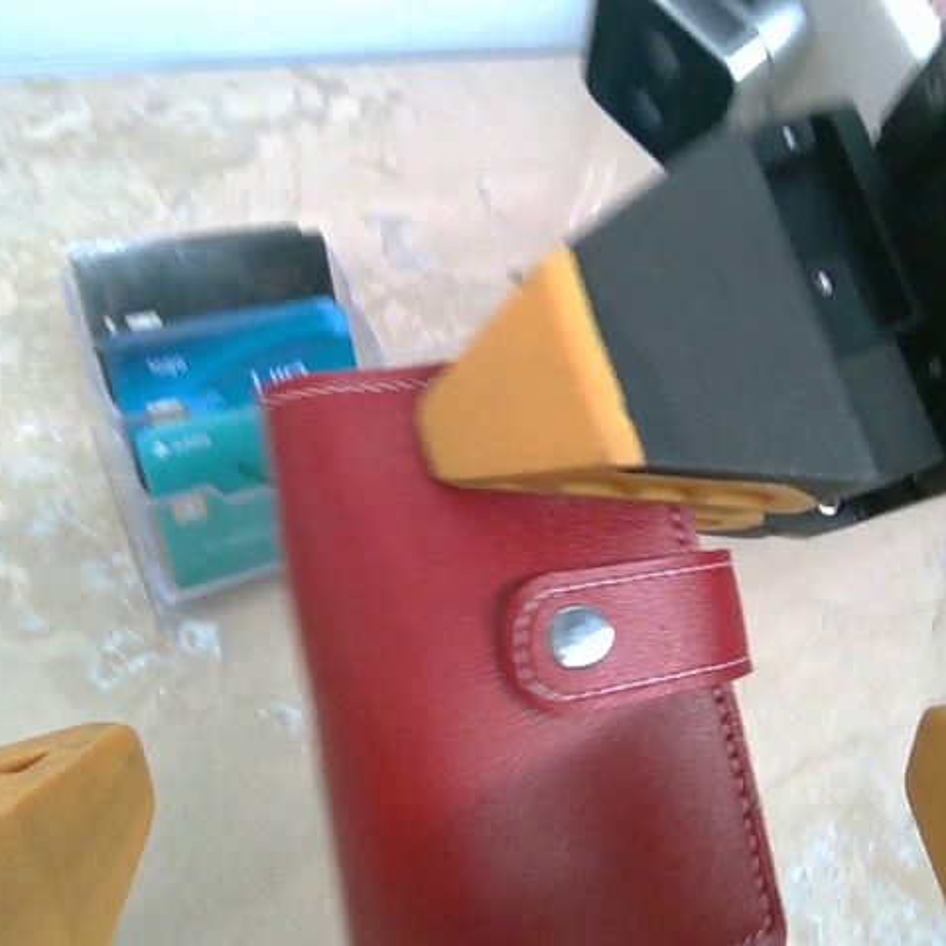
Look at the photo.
Suppose the gripper extends 4.2 centimetres forward. Do the fingertips end up short of the point level with the metal snap stud?
A) Yes
B) No
B
The metal snap stud is the goal: which vertical direction on screen gets the red cover located at (525, 799) there?
A) down
B) up
B
